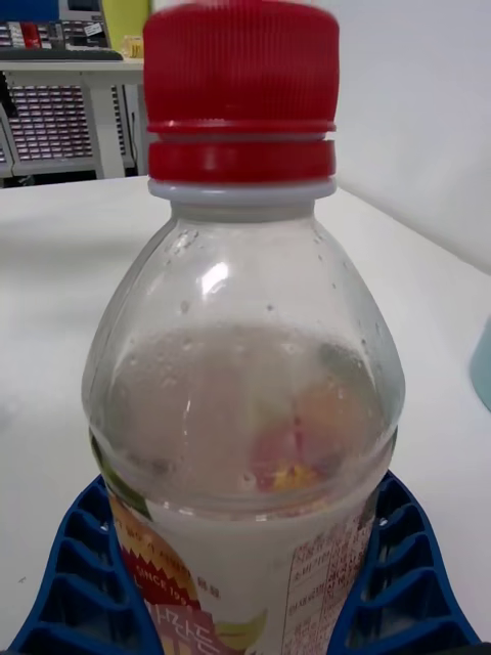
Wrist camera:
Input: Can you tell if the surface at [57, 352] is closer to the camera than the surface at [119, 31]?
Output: yes
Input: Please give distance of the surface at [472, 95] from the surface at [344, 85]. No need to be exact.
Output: 25cm
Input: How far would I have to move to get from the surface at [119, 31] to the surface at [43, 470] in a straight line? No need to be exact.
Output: 200cm
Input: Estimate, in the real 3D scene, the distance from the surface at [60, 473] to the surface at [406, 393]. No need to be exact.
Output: 24cm
